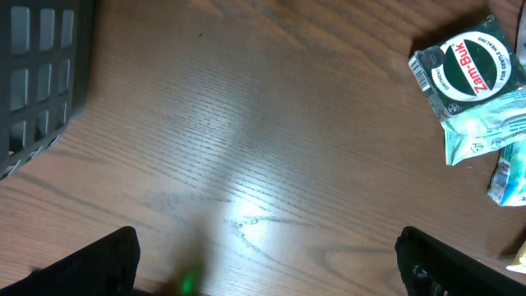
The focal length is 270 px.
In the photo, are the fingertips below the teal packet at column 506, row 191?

yes

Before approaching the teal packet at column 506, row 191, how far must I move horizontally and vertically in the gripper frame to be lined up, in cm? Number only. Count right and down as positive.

(+24.2, +8.3)

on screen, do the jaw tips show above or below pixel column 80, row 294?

above

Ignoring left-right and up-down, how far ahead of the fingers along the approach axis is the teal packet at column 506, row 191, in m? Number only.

0.148

